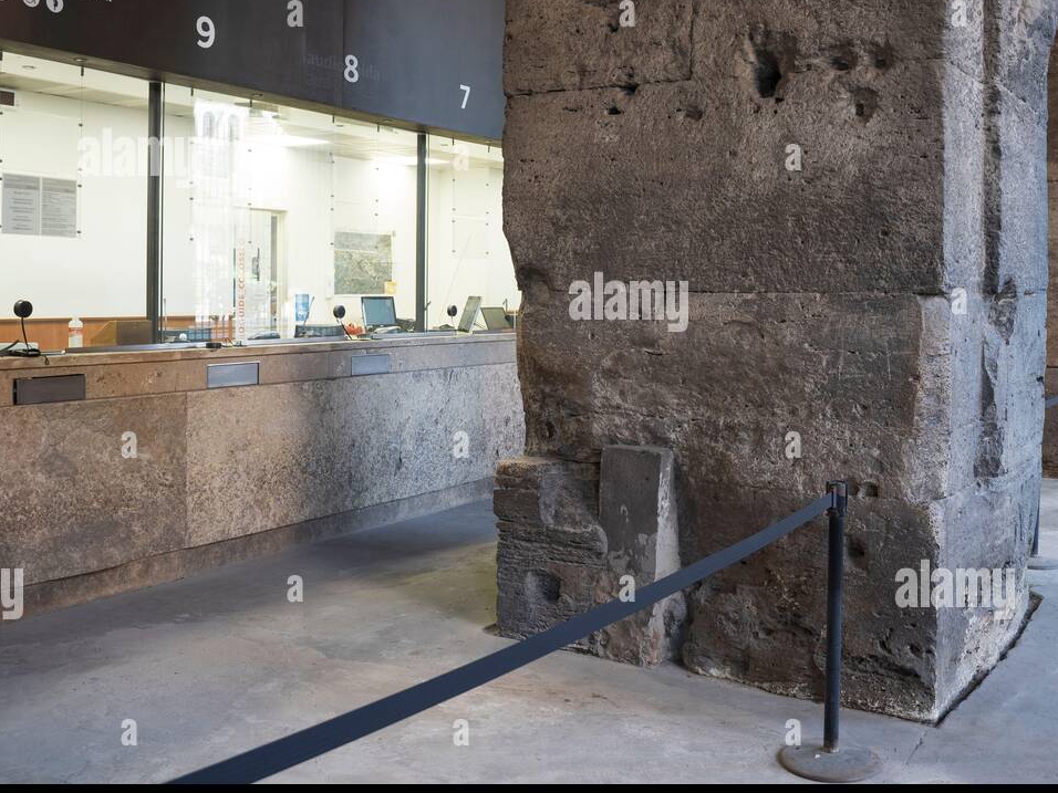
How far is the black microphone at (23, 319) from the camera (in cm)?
553.1
